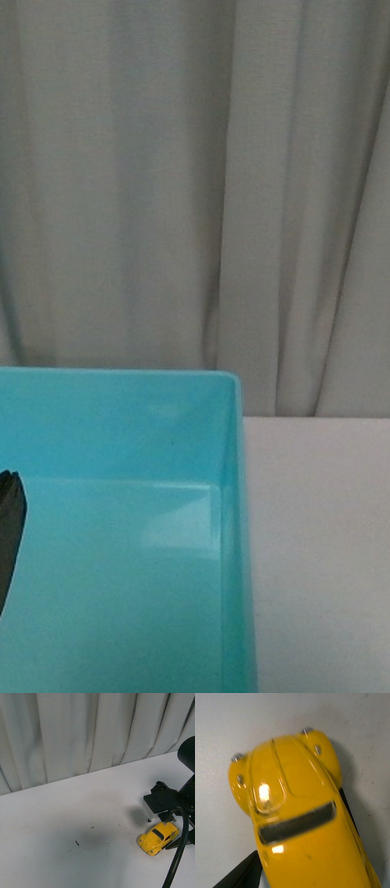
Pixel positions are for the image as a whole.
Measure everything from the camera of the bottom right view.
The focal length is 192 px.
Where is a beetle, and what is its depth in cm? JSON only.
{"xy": [303, 837], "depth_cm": 7.5}
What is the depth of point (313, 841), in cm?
7.5
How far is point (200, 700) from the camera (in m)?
0.098
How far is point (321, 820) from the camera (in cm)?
7.5
